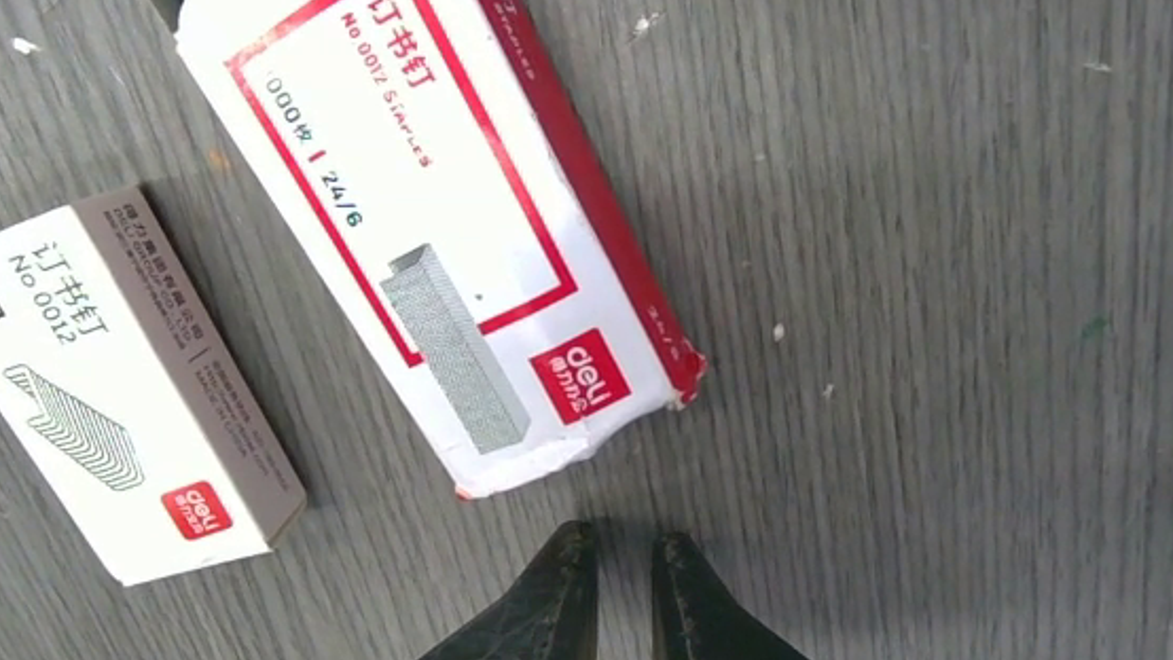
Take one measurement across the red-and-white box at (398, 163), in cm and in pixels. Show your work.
Real size: about 3.8 cm
Opposite edges: (291, 223), (554, 77)
Size in pixels = sqrt((554 - 291)^2 + (223 - 77)^2) = 301 px
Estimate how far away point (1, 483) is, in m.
0.161
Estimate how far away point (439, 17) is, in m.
0.102
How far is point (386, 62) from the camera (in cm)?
10.4
